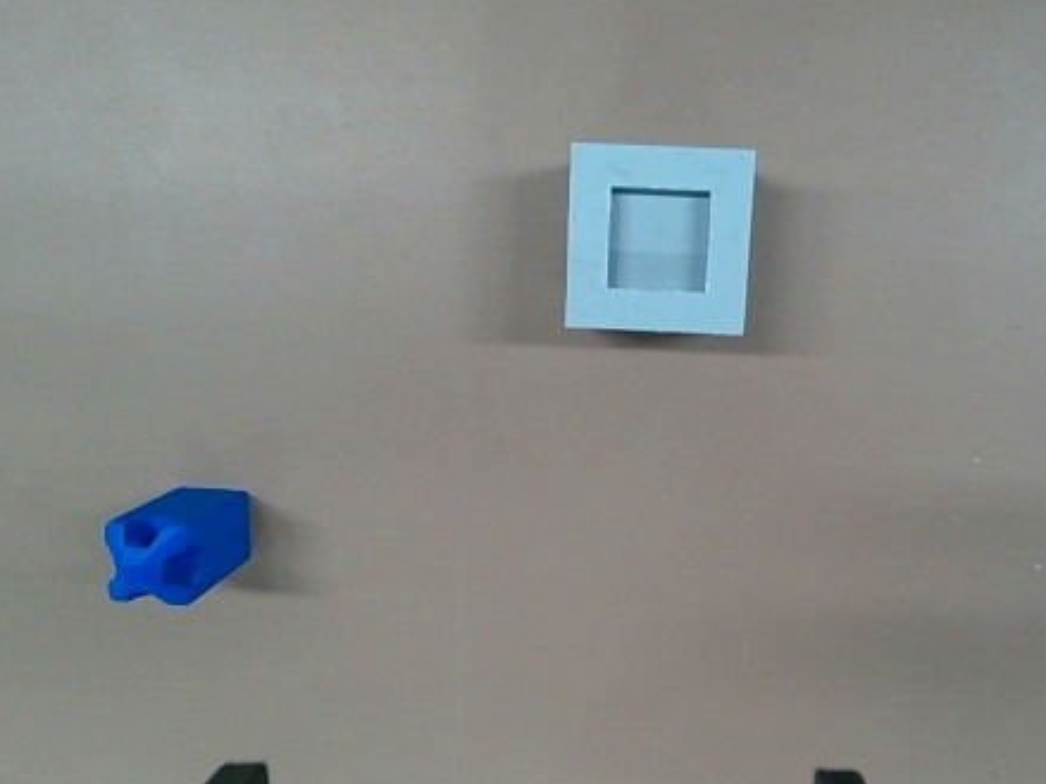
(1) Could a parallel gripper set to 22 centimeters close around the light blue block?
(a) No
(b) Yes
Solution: (b)
